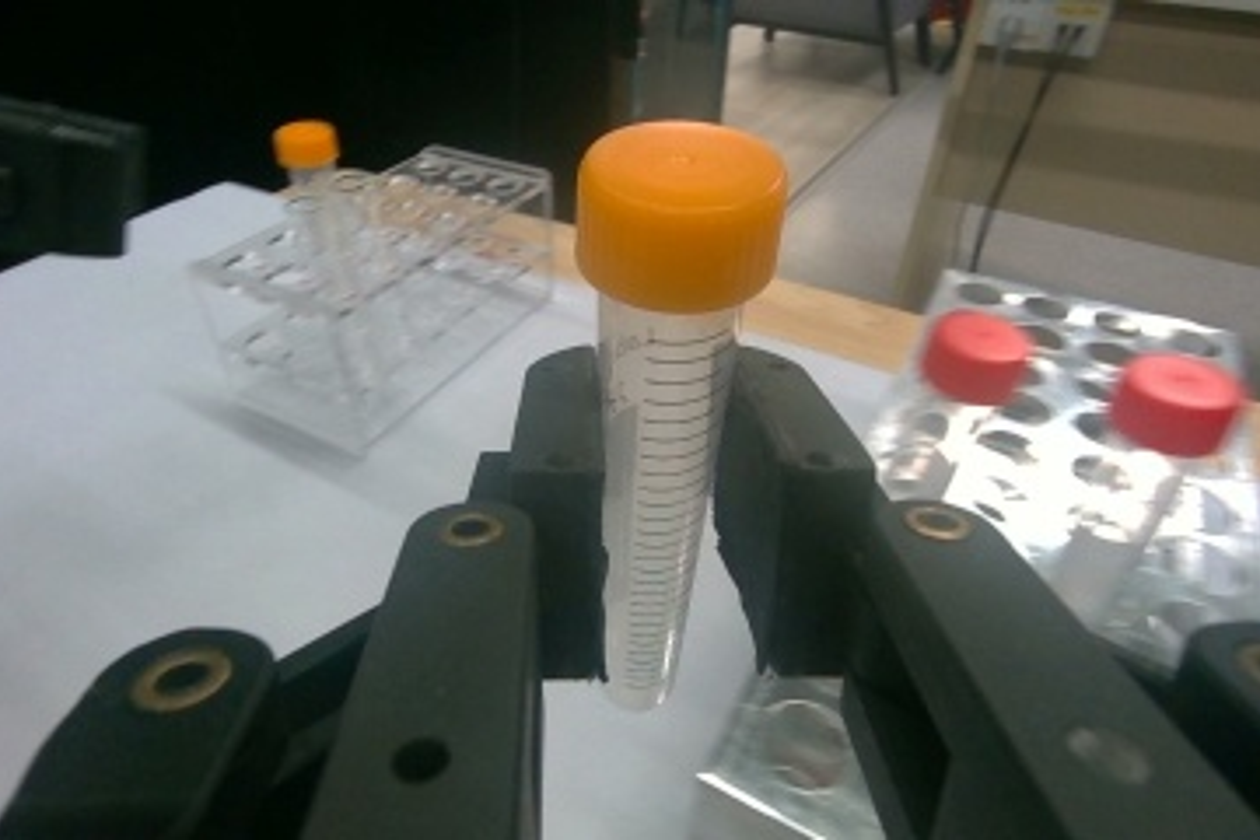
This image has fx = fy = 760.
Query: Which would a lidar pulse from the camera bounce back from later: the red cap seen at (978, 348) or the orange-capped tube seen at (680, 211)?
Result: The red cap
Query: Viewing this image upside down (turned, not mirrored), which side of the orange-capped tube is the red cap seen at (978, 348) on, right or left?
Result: Left
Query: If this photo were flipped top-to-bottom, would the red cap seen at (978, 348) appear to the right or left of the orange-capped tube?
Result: Right
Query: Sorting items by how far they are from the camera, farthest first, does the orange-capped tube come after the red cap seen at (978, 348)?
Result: Yes
